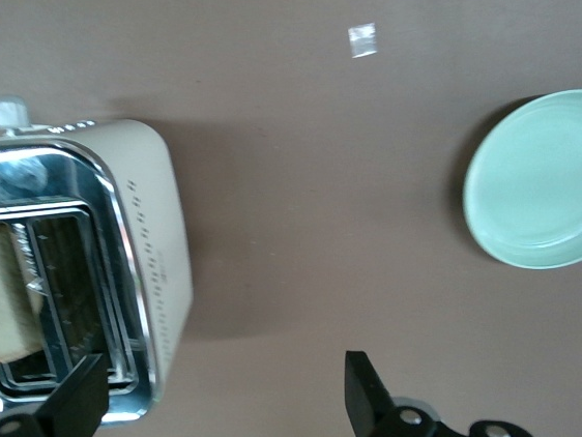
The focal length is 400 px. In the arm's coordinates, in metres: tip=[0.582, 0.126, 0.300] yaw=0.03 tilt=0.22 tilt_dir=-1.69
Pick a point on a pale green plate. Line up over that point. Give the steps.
Pale green plate: at (523, 182)
Spot straight below the gripper: (253, 182)
Error right in the image ≈ 0.303 m
Error up in the image ≈ -0.001 m
Image right, in the arm's axes = (cos(yaw), sin(yaw)) = (cos(0.03), sin(0.03)) = (1.000, 0.030)
Image up, in the arm's axes = (-sin(yaw), cos(yaw)) = (-0.030, 1.000)
Move = error right × image right + error up × image up = 0.303 × (1.000, 0.030) + (-0.001) × (-0.030, 1.000) = (0.303, 0.008) m
Target = tip + move = (0.582, 0.126) + (0.303, 0.008) = (0.885, 0.134) m
Length of the move = √(0.303² + 0.008²) = 0.303 m
Already lined up (within 0.02 m)? 0.303 ≥ 0.02, so no
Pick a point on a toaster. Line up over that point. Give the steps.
Toaster: at (83, 193)
Spot straight below the gripper: (253, 182)
Error right in the image ≈ -0.110 m
Error up in the image ≈ 0.039 m (measured parallel to the ground, though from here the point appears below the landing spot)
Image right, in the arm's axes = (cos(yaw), sin(yaw)) = (cos(0.03), sin(0.03)) = (1.000, 0.030)
Image up, in the arm's axes = (-sin(yaw), cos(yaw)) = (-0.030, 1.000)
Move = error right × image right + error up × image up = -0.110 × (1.000, 0.030) + 0.039 × (-0.030, 1.000) = (-0.111, 0.036) m
Target = tip + move = (0.582, 0.126) + (-0.111, 0.036) = (0.471, 0.162) m
Length of the move = √((-0.111)² + 0.036²) = 0.117 m
Already lined up (within 0.02 m)? 0.117 ≥ 0.02, so no
